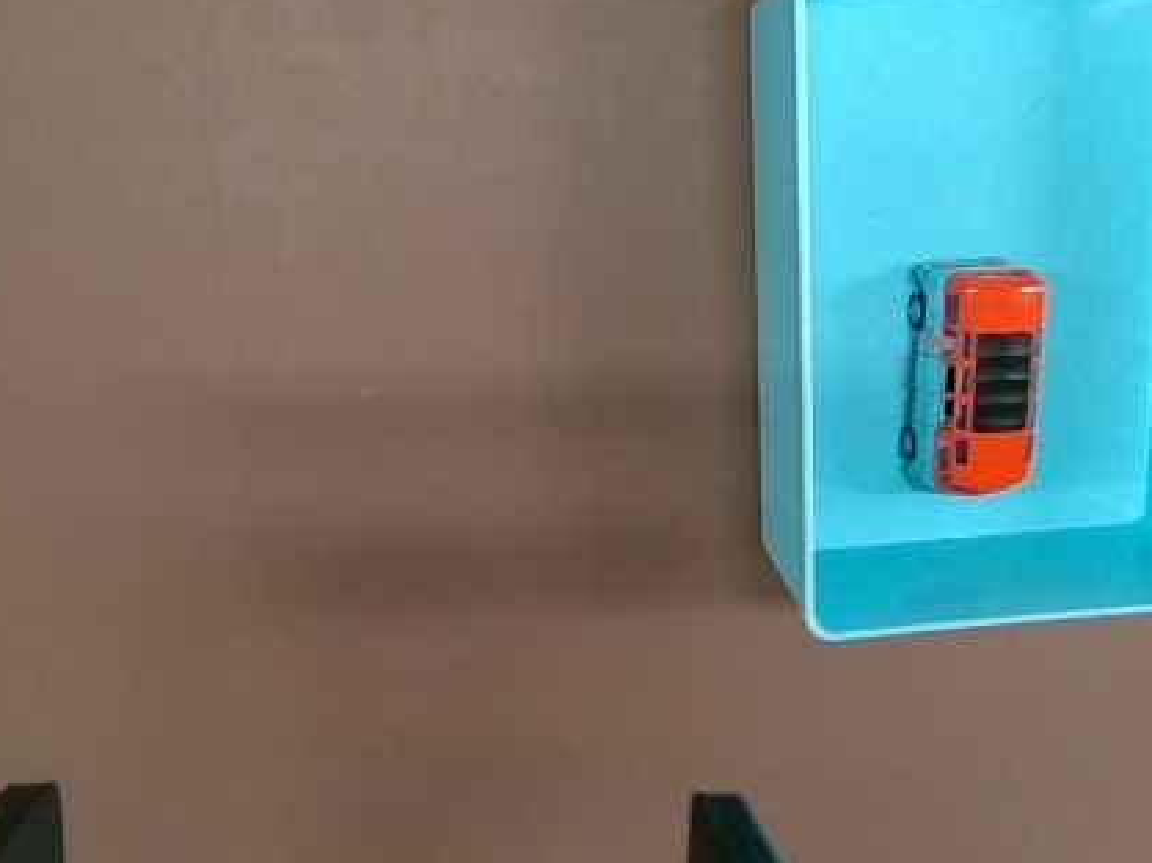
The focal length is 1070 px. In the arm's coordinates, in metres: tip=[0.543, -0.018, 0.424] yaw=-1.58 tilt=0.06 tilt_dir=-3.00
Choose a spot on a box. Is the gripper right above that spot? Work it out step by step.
Box: at (775, 318)
Spot straight below the gripper: (421, 403)
Gap right in the picture ≈ 0.182 m
Gap up in the picture ≈ 0.047 m
Picture right, in the arm's axes = (cos(yaw), sin(yaw)) = (cos(-1.58), sin(-1.58)) = (-0.009, -1.000)
Picture up, in the arm's axes = (-sin(yaw), cos(yaw)) = (1.000, -0.009)
Move = gap right · picture right + gap up · picture up = 0.182 · (-0.009, -1.000) + 0.047 · (1.000, -0.009) = (0.045, -0.182) m
Goal = tip + move = (0.543, -0.018) + (0.045, -0.182) = (0.588, -0.200) m
Length of the move = √(0.045² + (-0.182)²) = 0.187 m
Lined up (within 0.02 m)? 0.187 ≥ 0.02, so no
